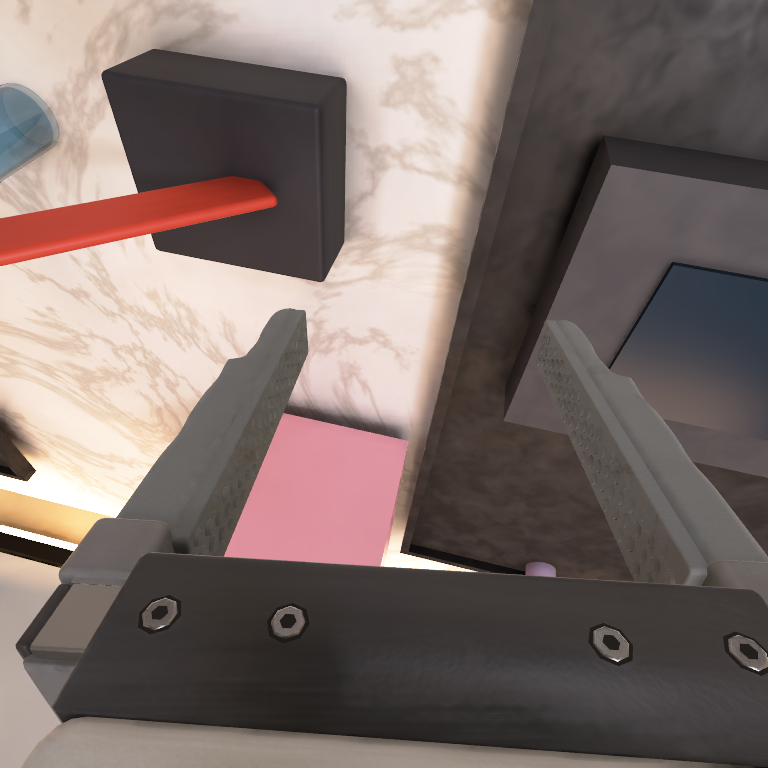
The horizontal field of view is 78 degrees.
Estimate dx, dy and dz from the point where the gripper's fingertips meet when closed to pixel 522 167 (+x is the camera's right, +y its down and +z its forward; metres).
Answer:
(0.099, -0.159, 0.220)

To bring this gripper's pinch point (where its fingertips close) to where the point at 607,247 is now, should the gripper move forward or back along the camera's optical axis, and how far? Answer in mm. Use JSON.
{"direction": "forward", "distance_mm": 195}

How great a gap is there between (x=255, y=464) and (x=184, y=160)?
38.8 cm

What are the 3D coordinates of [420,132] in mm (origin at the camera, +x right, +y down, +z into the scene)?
(33, -225, 426)

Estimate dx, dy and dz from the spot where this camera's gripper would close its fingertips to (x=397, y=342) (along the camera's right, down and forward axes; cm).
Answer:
(0.4, -3.7, 44.6)

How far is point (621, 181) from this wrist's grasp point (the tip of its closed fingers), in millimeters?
250

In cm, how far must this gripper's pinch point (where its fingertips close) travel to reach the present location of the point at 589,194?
27.3

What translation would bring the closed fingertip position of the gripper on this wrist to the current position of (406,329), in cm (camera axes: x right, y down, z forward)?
(1.5, -5.1, 42.7)

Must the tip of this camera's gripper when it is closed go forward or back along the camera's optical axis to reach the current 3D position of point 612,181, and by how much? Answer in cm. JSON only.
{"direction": "forward", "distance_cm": 16.1}

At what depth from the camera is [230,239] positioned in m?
0.456

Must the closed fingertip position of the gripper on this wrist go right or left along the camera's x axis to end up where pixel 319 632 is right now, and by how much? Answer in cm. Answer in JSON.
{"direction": "left", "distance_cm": 2.1}

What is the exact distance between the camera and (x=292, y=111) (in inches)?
14.16

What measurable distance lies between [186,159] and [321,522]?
431 mm

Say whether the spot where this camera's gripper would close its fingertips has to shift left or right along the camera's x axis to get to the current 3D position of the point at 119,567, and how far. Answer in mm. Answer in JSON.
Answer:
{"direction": "left", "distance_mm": 52}

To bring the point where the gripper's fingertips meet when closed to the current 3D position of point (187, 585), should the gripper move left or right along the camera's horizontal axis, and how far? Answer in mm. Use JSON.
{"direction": "left", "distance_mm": 38}

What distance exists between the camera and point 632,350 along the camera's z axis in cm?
41.6

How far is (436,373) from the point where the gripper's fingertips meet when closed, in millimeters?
474

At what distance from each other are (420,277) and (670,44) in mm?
286

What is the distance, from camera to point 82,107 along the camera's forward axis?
1.566 ft

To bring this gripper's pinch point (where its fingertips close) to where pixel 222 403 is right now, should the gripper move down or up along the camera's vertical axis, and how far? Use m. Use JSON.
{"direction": "down", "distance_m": 0.021}
